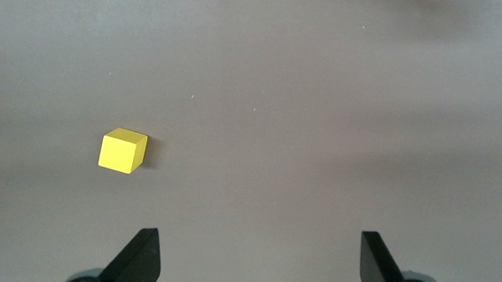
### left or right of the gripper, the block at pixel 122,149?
left

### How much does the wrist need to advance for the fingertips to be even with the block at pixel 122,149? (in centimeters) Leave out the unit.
34

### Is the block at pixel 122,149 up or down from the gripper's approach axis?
down

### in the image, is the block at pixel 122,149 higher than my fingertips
yes

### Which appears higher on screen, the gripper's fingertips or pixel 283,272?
the gripper's fingertips

